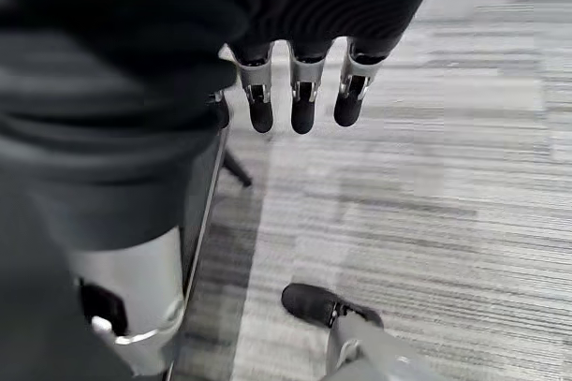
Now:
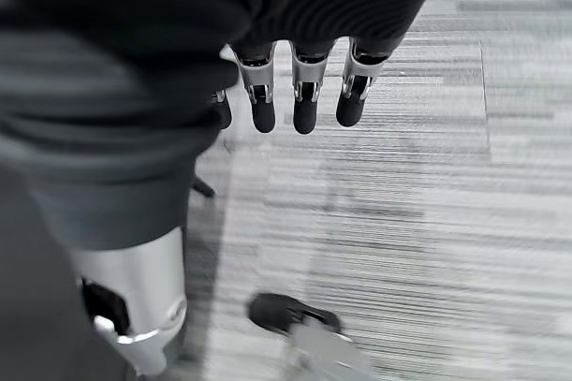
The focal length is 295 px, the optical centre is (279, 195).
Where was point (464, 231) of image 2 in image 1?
[520, 232]
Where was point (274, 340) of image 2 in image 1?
[307, 331]
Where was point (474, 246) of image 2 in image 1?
[531, 249]
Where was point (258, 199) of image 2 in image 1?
[297, 190]
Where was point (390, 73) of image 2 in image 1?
[438, 65]
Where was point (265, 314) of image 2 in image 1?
[301, 304]
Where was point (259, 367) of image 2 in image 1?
[293, 359]
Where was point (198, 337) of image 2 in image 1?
[232, 323]
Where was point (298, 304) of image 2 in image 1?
[336, 298]
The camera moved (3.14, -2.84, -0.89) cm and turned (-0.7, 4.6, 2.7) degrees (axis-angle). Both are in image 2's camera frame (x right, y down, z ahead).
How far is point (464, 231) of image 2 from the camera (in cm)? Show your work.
Match in image 1: (520, 232)
Lens distortion: small
Without the rotation = (520, 232) rotated by (0.7, -4.6, -2.7) degrees = (484, 216)
Parallax in x = 484 - 464 = 20 px
Pixels from centre = 484 - 279 = 205 px
Depth = (focal length * move right - pixels from centre * move ahead) / parallax = (295 * 3.14 - 205 * (-0.89)) / 20 = (926.3 - (-182.45)) / 20 = 1108.75 / 20 = 55.4 cm
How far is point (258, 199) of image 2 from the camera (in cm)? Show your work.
Match in image 1: (297, 190)
Lens distortion: small
Without the rotation = (297, 190) rotated by (0.7, -4.6, -2.7) degrees = (273, 186)
Parallax in x = 273 - 258 = 15 px
Pixels from centre = 273 - 279 = -6 px
Depth = (focal length * move right - pixels from centre * move ahead) / parallax = (295 * 3.14 - (-6) * (-0.89)) / 15 = (926.3 - 5.34) / 15 = 920.96 / 15 = 61.4 cm
